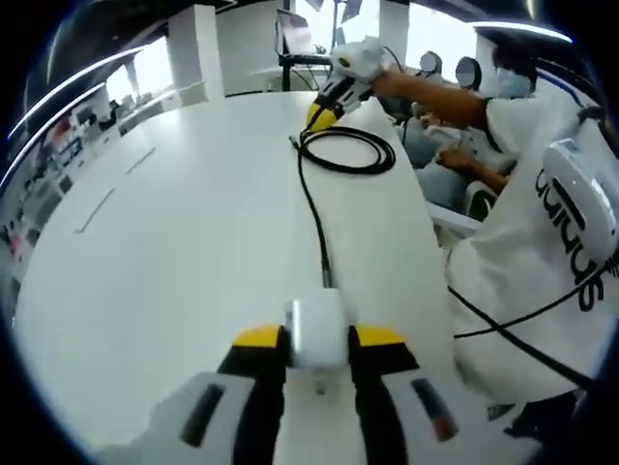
(1) Estimate how far from the lens the spot at (208, 283) is. I need it in centimetres. Reply in plain English.
Solution: The camera sees the spot at (208, 283) at a depth of 15.9 cm.
(2) How much distance separates the camera from the spot at (276, 136) (centimetres)? Reply in plain English.
Solution: In this image, the depth of the spot at (276, 136) is roughly 34.6 cm.
(3) Which of the spot at (284, 74) and the spot at (266, 265) is the camera farther from? Reply in plain English.
Solution: In this photo, of the spot at (284, 74) and the spot at (266, 265), the more distant one is the spot at (284, 74).
(4) Find the distance between the spot at (384, 156) and the camera. I need it in centimetres. Reply in plain English.
Solution: The camera is separated from the spot at (384, 156) by 29.4 cm.
